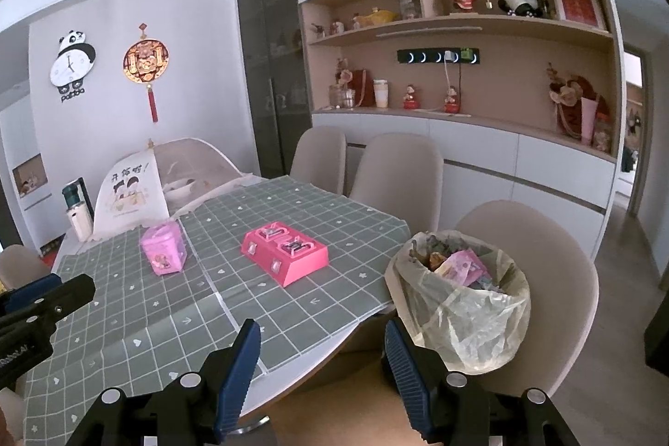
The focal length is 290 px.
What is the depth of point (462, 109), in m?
1.180
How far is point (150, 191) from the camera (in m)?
0.799
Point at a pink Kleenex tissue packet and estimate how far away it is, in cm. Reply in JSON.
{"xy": [464, 267], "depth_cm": 41.8}
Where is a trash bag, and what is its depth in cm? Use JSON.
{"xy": [477, 330], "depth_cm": 33.6}
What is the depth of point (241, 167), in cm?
238.8
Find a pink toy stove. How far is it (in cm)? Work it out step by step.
Location: (284, 253)
Endpoints: (267, 272), (300, 233)
Span in pixels = √((300 − 267)² + (272 − 233)²) = 51 px
Real span ≈ 9.7 cm
Depth = focal length × real span / span in pixels = 290 × 9.7 / 51 = 55.2 cm
